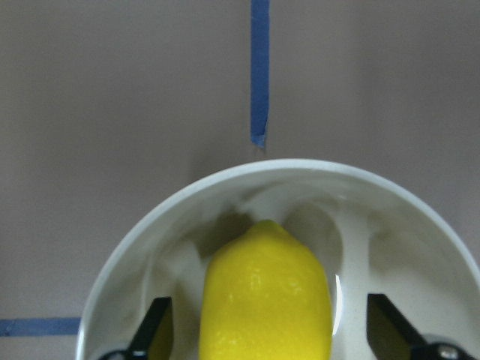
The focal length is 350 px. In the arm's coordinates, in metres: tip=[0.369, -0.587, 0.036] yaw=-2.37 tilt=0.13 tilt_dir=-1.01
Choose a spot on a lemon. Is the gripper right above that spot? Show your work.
Lemon: pixel (267, 309)
Going straight down, the gripper lands at: (267, 305)
Gap right in the picture ≈ -0.003 m
Gap up in the picture ≈ 0.007 m
Picture right, in the arm's axes = (cos(yaw), sin(yaw)) = (cos(-2.37), sin(-2.37)) = (-0.717, -0.697)
Picture up, in the arm's axes = (-sin(yaw), cos(yaw)) = (0.697, -0.717)
Move = gap right * picture right + gap up * picture up = -0.003 * (-0.717, -0.697) + 0.007 * (0.697, -0.717) = (0.007, -0.003) m
Goal = tip + move = (0.369, -0.587) + (0.007, -0.003) = (0.376, -0.590) m
Length of the move = sqrt(0.007^2 + (-0.003)^2) = 0.008 m
Lined up (within 0.02 m)? 0.008 < 0.02, so yes
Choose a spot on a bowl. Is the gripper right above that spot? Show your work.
Bowl: pixel (377, 239)
Going straight down, the gripper lands at: (267, 305)
Gap right in the picture ≈ 0.054 m
Gap up in the picture ≈ 0.027 m
Picture right, in the arm's axes = (cos(yaw), sin(yaw)) = (cos(-2.37), sin(-2.37)) = (-0.717, -0.697)
Picture up, in the arm's axes = (-sin(yaw), cos(yaw)) = (0.697, -0.717)
Move = gap right * picture right + gap up * picture up = 0.054 * (-0.717, -0.697) + 0.027 * (0.697, -0.717) = (-0.020, -0.057) m
Goal = tip + move = (0.369, -0.587) + (-0.020, -0.057) = (0.349, -0.644) m
Length of the move = sqrt((-0.020)^2 + (-0.057)^2) = 0.060 m
Lined up (within 0.02 m)? 0.060 >= 0.02, so no
